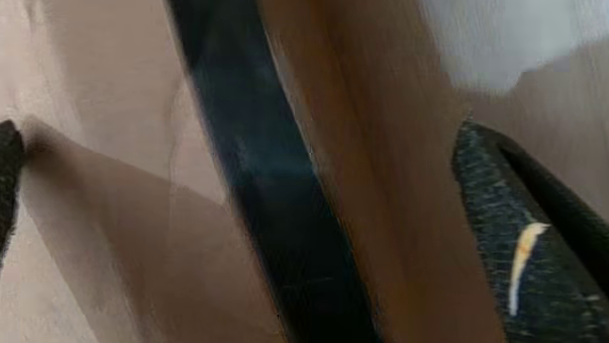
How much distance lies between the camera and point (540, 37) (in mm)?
190

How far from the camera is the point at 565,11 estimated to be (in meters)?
0.19

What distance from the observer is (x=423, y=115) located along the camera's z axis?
0.20 m

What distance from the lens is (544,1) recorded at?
0.19 metres

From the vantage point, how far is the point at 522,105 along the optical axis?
7.72 inches

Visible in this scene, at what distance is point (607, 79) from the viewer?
0.606 ft
